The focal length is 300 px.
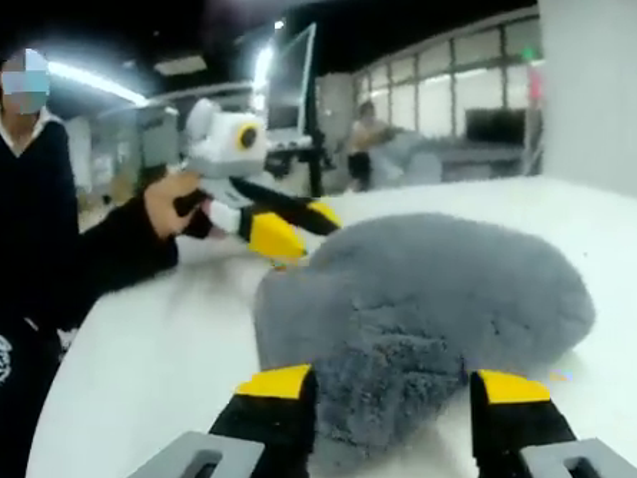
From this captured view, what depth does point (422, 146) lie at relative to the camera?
2.20 metres

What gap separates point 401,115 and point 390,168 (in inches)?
118.35

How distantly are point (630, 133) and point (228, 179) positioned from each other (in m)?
2.70

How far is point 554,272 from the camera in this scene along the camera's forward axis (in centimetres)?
13.0

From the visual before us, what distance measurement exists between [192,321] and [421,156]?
7.237ft

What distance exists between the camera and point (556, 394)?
12.1cm

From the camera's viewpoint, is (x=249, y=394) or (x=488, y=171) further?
(x=488, y=171)

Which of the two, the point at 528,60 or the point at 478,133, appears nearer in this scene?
the point at 528,60

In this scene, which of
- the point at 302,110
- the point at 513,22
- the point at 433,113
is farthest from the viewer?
the point at 433,113

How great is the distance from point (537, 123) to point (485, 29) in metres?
2.07

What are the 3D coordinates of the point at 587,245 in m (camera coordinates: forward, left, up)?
(0.292, -0.359, -0.011)

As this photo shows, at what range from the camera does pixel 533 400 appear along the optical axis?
68 millimetres

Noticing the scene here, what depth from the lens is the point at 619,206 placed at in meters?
0.44

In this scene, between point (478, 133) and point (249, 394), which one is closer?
point (249, 394)

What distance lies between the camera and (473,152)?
2054mm

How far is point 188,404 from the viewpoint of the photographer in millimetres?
160

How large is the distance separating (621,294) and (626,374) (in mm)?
127

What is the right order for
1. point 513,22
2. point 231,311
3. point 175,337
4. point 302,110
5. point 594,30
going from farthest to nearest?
1. point 513,22
2. point 594,30
3. point 302,110
4. point 231,311
5. point 175,337

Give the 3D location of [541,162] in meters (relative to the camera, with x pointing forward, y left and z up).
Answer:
(2.140, -1.983, 0.712)

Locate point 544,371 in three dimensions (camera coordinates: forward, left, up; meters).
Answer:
(0.140, -0.139, -0.088)

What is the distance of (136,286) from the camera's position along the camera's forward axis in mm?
320

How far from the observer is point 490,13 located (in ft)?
8.38

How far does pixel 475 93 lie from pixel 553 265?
4302 mm
